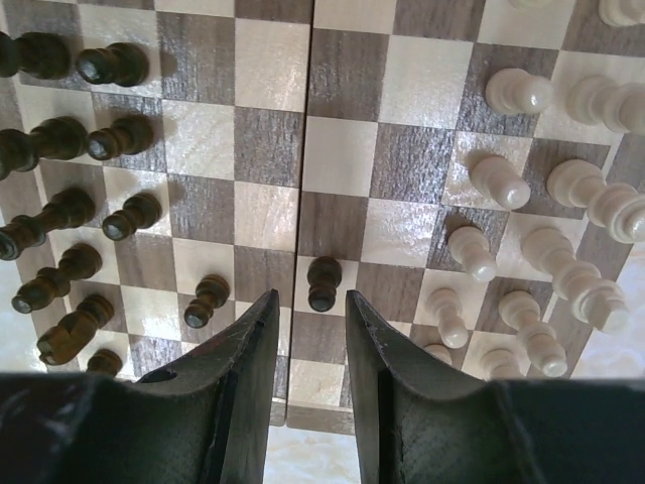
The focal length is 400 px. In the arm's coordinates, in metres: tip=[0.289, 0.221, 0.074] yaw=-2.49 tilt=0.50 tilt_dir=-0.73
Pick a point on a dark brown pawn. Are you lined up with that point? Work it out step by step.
Dark brown pawn: at (214, 291)
Going straight down, the gripper lands at: (317, 279)
Gap right in the image ≈ -0.049 m
Gap up in the image ≈ -0.015 m
Image right, in the arm's axes = (cos(yaw), sin(yaw)) = (cos(-2.49), sin(-2.49)) = (-0.795, -0.606)
Image up, in the arm's axes = (-sin(yaw), cos(yaw)) = (0.606, -0.795)
Move = gap right × image right + gap up × image up = -0.049 × (-0.795, -0.606) + (-0.015) × (0.606, -0.795) = (0.030, 0.042) m
New position = tip + move = (0.289, 0.221) + (0.030, 0.042) = (0.319, 0.263) m
Length of the move = √(0.030² + 0.042²) = 0.052 m
Lined up (within 0.02 m)? 0.052 ≥ 0.02, so no
